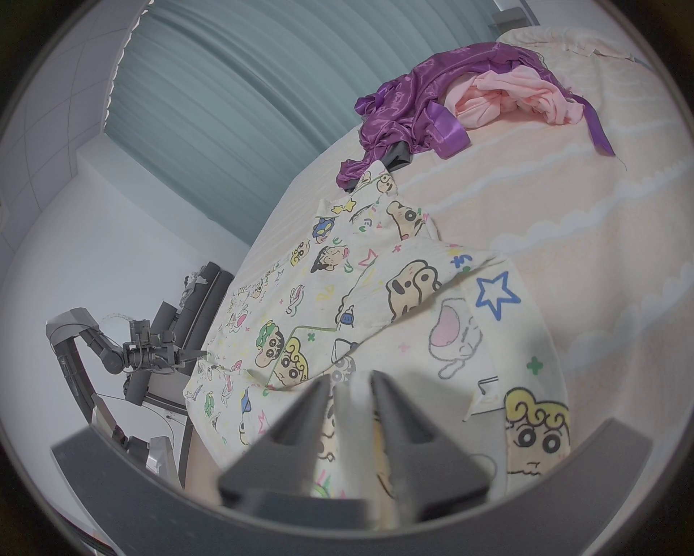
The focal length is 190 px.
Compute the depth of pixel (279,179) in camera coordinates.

1.549 metres

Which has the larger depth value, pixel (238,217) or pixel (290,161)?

pixel (238,217)

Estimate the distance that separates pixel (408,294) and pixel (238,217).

2.341 metres

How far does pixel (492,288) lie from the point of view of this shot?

0.090 metres

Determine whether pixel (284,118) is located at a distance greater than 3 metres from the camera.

no

